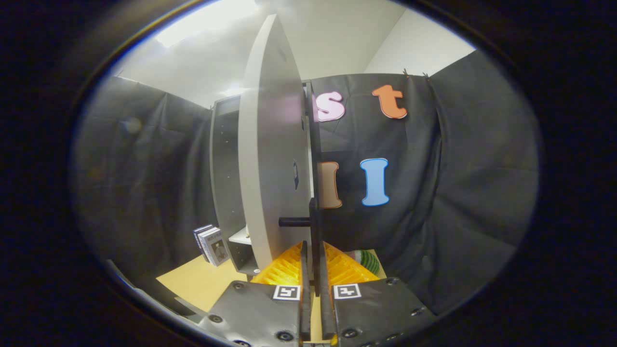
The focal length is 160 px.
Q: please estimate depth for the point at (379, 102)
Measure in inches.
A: 29.5 in
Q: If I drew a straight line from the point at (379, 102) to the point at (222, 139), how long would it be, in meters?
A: 0.831 m
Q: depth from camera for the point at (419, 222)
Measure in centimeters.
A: 77.1 cm
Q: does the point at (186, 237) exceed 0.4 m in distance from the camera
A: Yes
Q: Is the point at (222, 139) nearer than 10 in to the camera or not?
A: No
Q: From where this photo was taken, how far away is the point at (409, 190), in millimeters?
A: 762 mm
